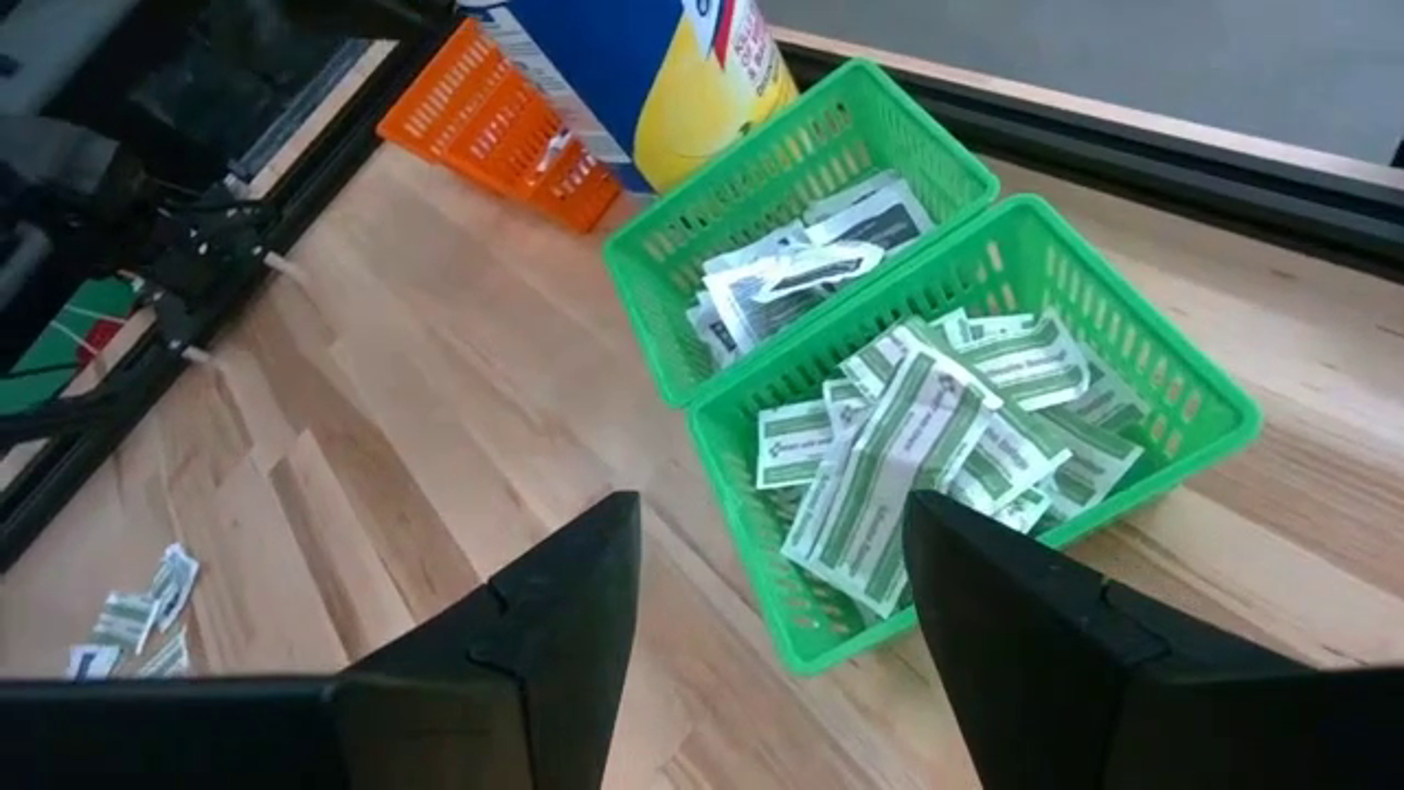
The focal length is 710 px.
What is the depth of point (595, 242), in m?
0.444
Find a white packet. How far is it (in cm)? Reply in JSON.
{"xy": [830, 264], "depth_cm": 29.6}
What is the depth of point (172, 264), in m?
0.602
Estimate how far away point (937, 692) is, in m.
0.247
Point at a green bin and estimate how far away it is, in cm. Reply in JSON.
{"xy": [1016, 264], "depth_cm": 26.9}
